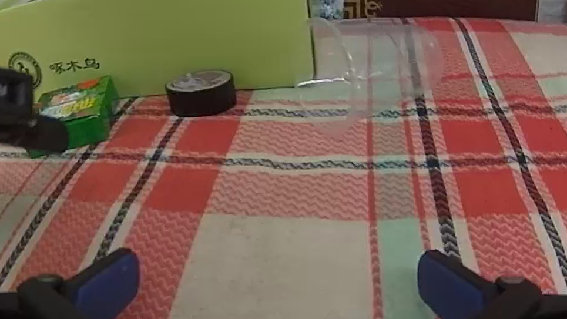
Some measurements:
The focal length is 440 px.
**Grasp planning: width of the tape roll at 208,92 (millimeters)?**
About 44 millimeters, judging by the image.

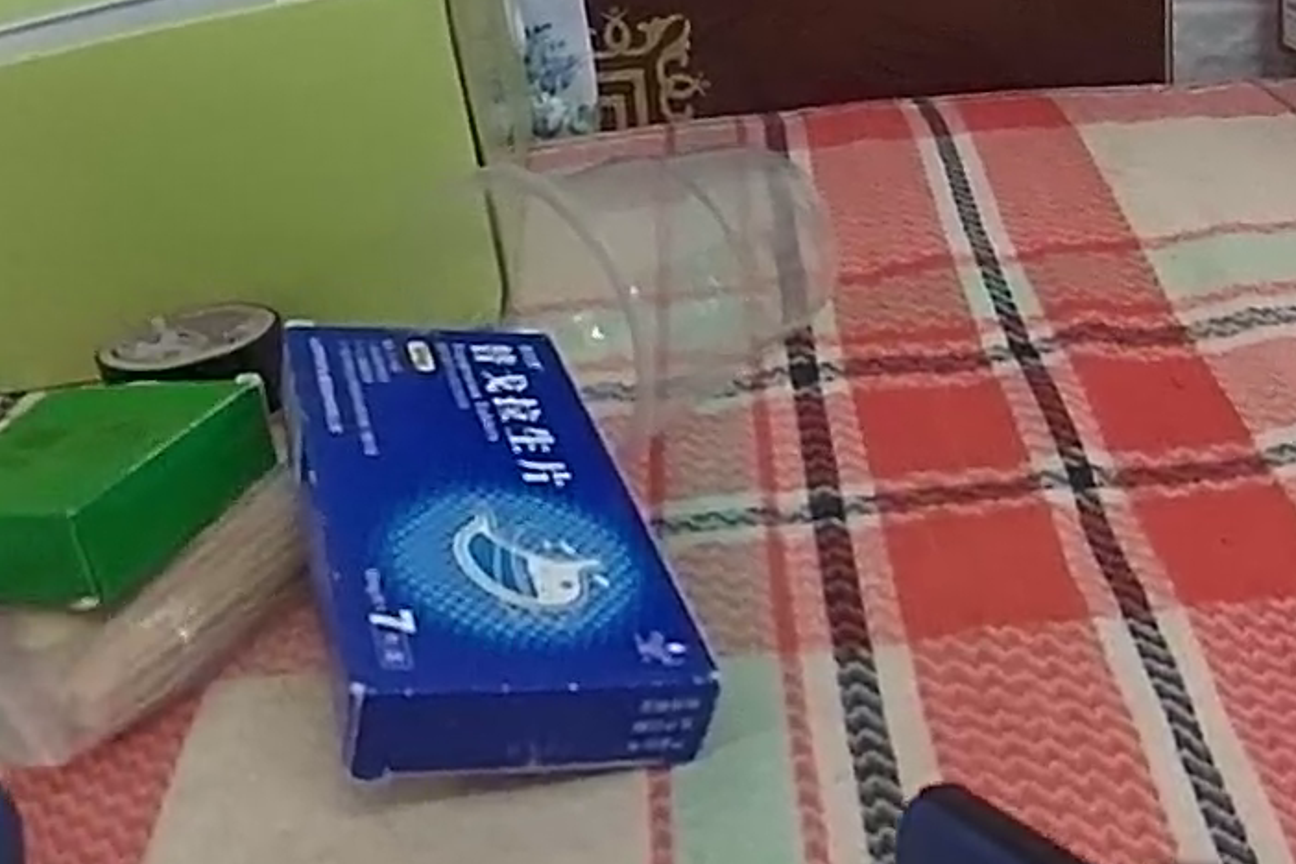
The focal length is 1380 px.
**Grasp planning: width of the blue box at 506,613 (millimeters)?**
About 56 millimeters, judging by the image.

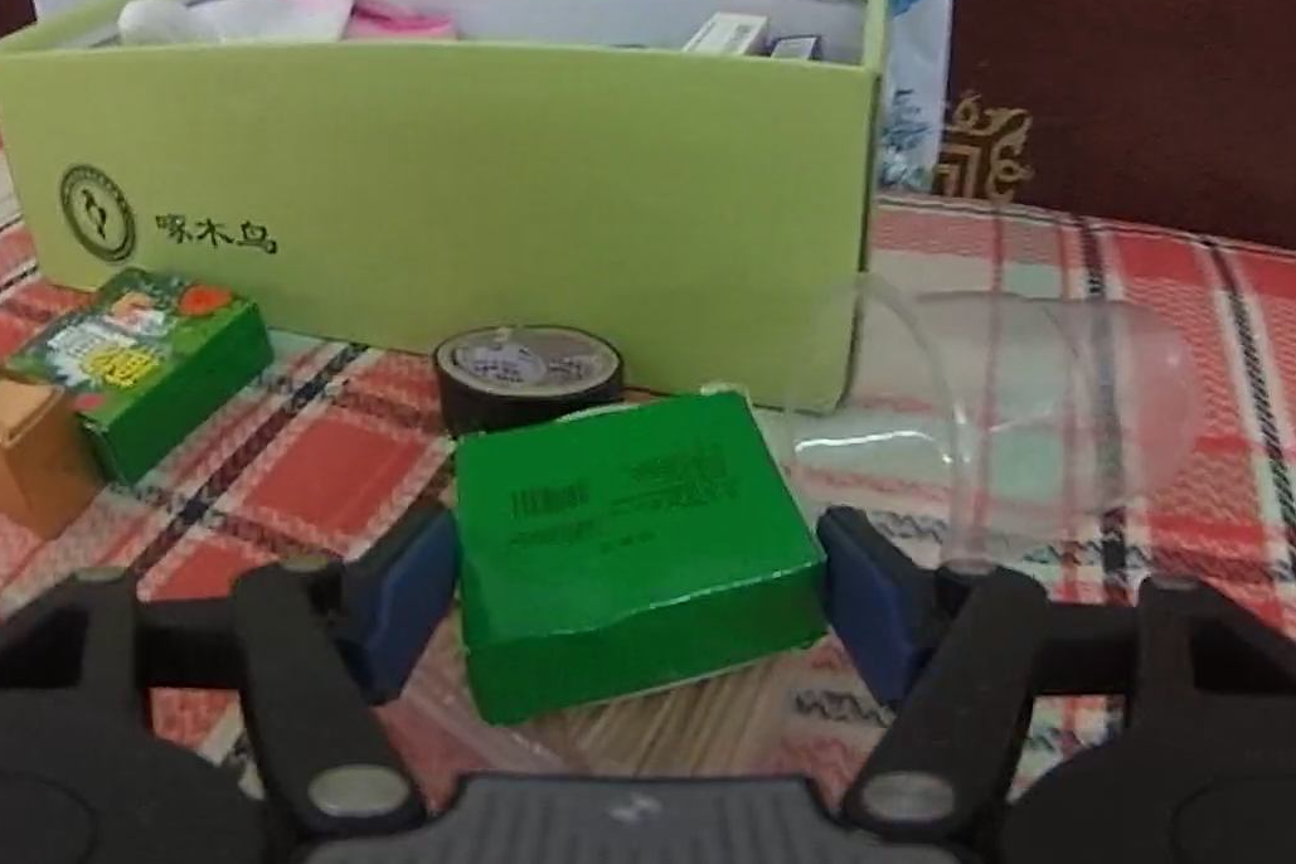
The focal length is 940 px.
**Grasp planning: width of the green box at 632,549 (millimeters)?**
About 50 millimeters, judging by the image.

